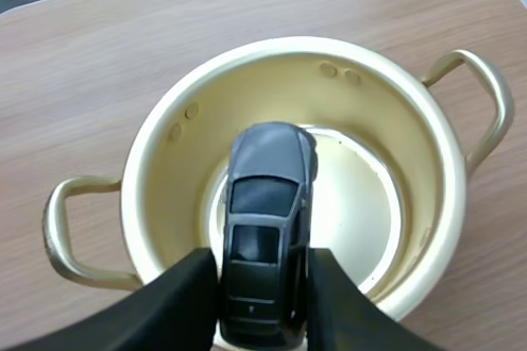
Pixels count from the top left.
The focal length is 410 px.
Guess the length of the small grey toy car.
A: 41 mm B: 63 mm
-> B
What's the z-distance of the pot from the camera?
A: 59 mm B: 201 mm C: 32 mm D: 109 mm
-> B
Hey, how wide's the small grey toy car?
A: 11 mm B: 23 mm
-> B
